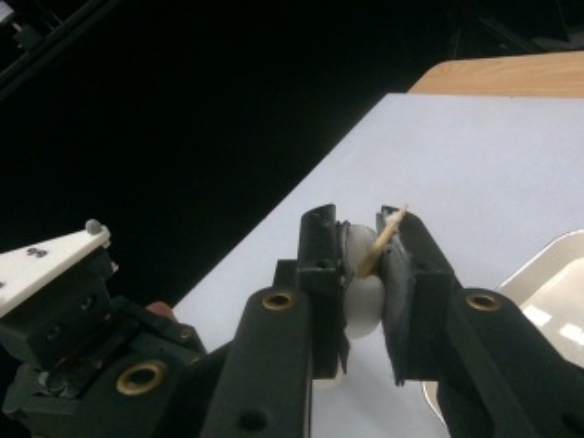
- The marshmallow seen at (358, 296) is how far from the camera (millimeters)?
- 94 mm.
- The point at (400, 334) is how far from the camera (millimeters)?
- 84 mm.
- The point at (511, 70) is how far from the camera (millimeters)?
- 450 mm.
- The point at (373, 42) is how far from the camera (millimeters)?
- 1201 mm.
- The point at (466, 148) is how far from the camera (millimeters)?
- 376 mm.
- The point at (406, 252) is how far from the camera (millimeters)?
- 85 mm.
